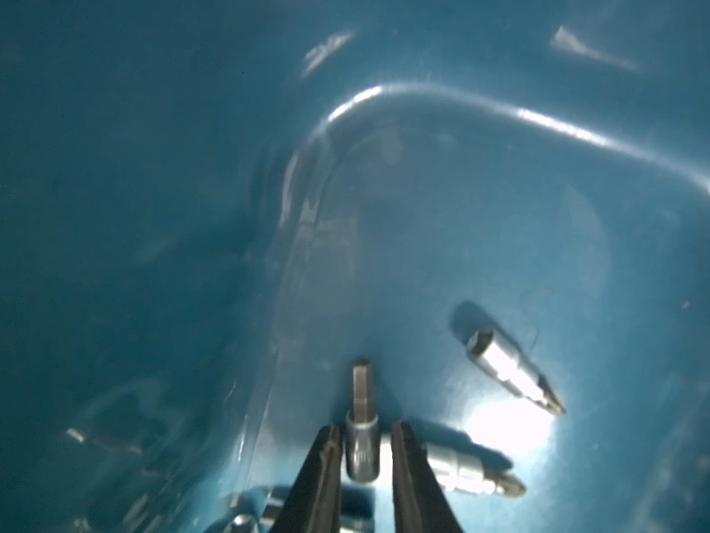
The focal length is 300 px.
**where's the storage box @ column 514, row 208 from the tool tip, lateral vertical and depth
Options: 4.4 cm right; 6.5 cm down; 1.6 cm forward | 4.4 cm left; 6.5 cm up; 1.6 cm forward | 4.4 cm left; 6.5 cm down; 1.6 cm forward | 4.4 cm right; 6.5 cm up; 1.6 cm forward**
4.4 cm right; 6.5 cm up; 1.6 cm forward

